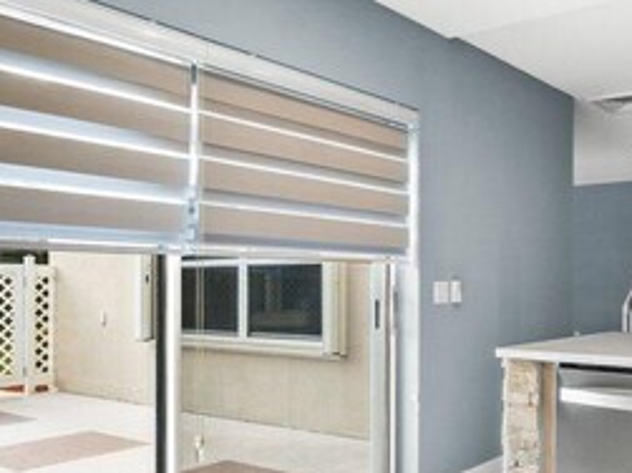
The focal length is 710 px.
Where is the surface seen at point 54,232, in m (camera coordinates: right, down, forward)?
(-0.76, 0.00, 2.40)

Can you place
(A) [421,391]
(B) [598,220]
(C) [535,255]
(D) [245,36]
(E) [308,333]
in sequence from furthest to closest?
(B) [598,220] > (E) [308,333] > (C) [535,255] > (A) [421,391] > (D) [245,36]

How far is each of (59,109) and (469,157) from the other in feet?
7.34

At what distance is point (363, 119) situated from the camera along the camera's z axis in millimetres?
3456

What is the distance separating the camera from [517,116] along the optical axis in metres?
4.37

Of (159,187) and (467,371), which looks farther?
(467,371)

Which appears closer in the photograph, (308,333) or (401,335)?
(401,335)

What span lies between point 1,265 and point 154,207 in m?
5.50

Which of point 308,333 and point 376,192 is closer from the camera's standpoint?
point 376,192

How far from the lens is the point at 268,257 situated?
3.10 m

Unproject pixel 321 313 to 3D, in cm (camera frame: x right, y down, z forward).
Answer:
(7, 56, 515)

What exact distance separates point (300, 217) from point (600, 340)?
1362 millimetres

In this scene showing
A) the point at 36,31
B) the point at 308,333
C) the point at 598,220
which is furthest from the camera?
the point at 598,220

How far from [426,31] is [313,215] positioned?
4.22 ft

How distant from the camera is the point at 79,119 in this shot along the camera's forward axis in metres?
2.49

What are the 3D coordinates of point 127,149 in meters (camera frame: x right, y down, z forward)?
(-0.59, -0.28, 2.60)

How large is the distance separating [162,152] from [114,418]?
4.34 m

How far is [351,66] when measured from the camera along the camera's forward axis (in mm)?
3378

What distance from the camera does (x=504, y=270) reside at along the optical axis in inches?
165

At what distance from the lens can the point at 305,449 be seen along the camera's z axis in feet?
16.5

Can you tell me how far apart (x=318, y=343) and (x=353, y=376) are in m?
0.36

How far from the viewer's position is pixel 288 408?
5576mm

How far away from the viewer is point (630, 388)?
209 centimetres
